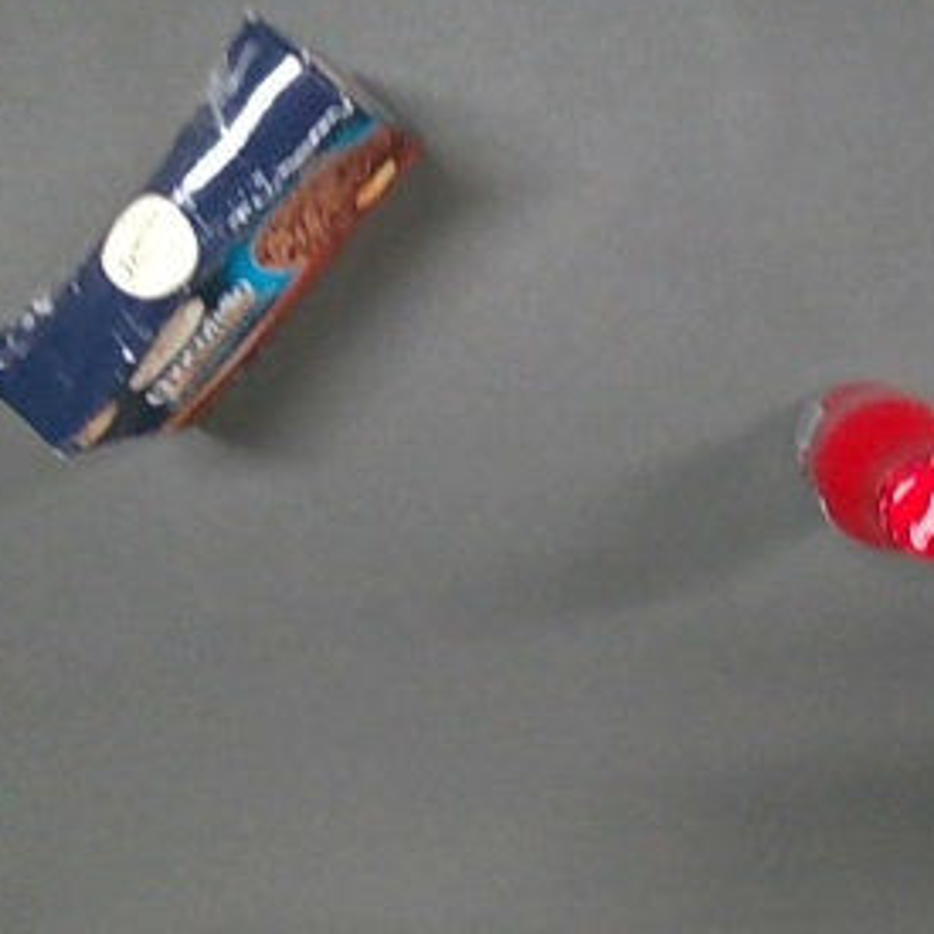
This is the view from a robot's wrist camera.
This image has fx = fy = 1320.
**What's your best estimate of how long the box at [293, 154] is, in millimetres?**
159mm

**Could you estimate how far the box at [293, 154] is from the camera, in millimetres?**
430mm

